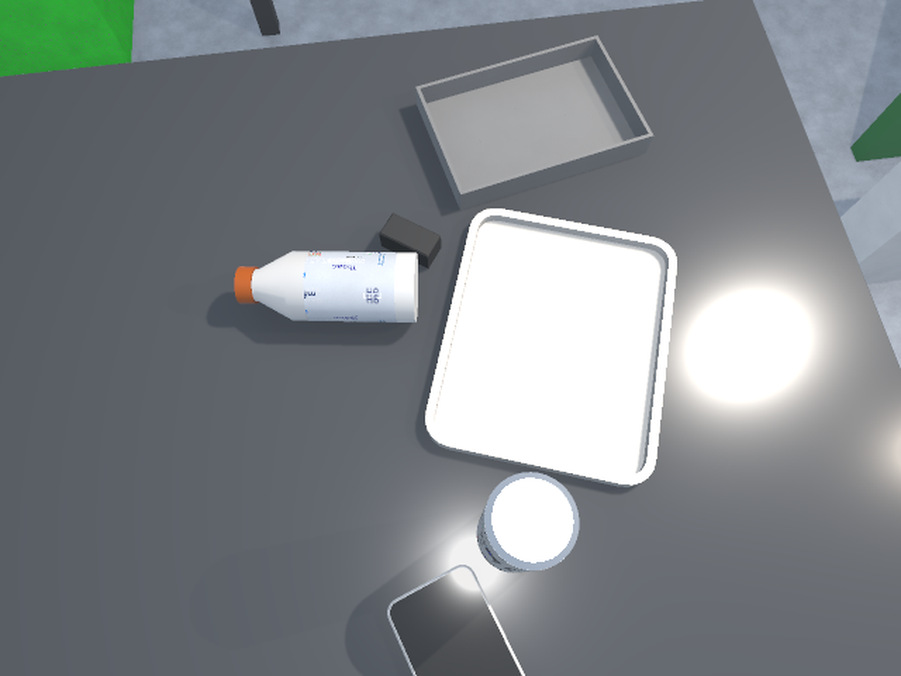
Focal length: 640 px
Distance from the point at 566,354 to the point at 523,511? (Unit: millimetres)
198
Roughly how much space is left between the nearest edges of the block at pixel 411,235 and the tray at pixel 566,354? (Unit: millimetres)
21
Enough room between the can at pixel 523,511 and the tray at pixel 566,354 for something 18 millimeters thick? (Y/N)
Y.
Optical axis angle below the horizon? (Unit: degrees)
69
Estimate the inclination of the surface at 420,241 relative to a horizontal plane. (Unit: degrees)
1
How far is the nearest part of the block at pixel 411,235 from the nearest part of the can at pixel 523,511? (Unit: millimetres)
203
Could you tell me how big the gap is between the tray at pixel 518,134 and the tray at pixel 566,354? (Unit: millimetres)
14
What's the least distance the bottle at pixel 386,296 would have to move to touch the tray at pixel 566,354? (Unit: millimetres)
25
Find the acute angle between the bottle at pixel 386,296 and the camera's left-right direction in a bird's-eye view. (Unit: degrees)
1
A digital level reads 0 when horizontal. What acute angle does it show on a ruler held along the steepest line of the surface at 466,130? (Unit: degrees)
0
